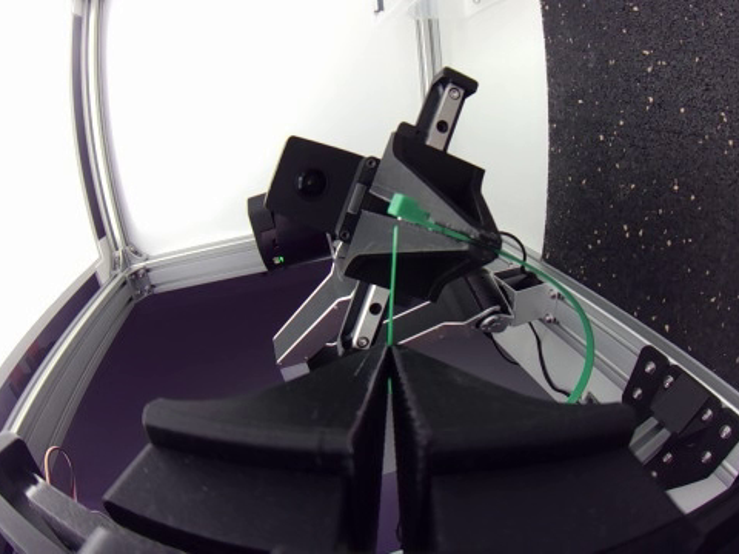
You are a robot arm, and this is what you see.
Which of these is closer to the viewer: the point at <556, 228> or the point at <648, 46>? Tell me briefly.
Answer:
The point at <648, 46>, it seems.
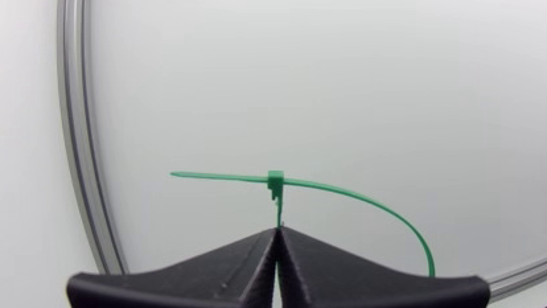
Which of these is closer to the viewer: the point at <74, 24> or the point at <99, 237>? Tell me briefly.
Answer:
The point at <74, 24>, it seems.
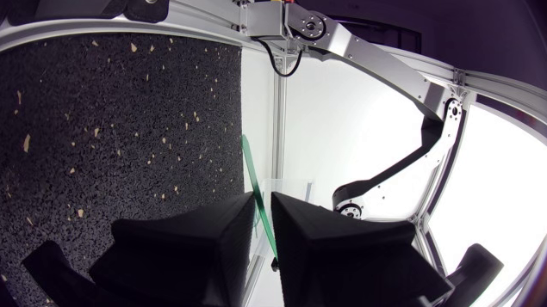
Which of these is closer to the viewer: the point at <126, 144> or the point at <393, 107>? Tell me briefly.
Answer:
The point at <126, 144>, it seems.
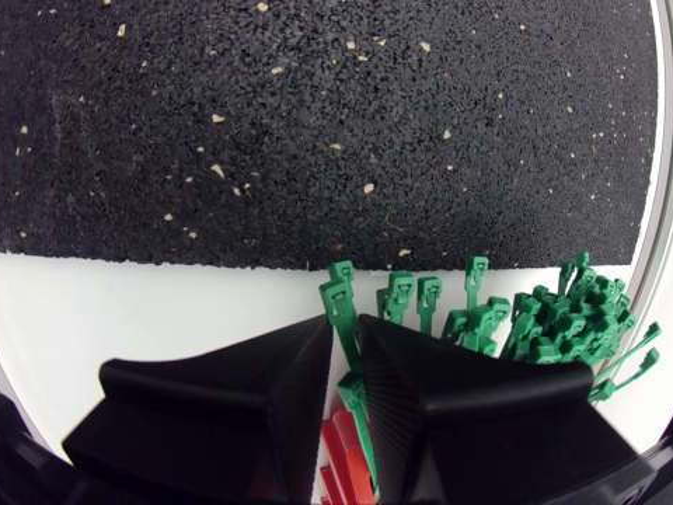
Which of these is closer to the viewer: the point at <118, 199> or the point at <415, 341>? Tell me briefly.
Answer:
The point at <415, 341>, it seems.
